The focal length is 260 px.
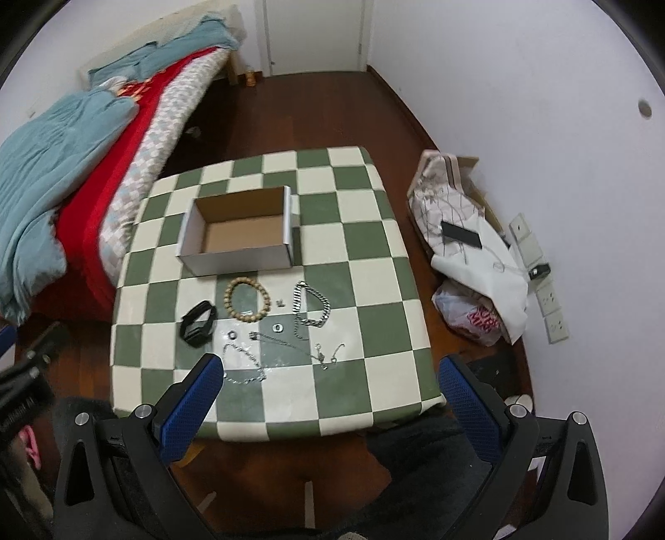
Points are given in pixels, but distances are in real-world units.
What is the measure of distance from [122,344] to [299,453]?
0.569 meters

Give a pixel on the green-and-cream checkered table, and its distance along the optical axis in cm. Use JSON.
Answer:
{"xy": [366, 249], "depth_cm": 42.6}

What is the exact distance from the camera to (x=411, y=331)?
37.0cm

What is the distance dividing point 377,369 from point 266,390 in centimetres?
16.0

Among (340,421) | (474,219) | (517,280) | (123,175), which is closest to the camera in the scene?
(340,421)

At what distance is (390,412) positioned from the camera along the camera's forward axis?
320 mm

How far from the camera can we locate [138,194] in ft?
1.648

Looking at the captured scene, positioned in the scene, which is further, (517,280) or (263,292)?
(517,280)

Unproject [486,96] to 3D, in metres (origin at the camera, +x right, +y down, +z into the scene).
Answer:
(0.585, -0.698, 0.638)

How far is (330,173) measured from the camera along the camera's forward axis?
0.501 metres

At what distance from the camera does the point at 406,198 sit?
1.054 m

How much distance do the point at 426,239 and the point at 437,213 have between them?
95mm

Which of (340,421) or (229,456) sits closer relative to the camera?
(340,421)

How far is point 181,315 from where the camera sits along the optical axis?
36.9 cm

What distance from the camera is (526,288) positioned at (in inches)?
23.52

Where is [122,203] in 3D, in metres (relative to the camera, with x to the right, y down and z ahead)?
(-0.521, -0.198, 0.460)

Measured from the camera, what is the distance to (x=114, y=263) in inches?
16.90

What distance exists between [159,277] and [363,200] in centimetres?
41.1
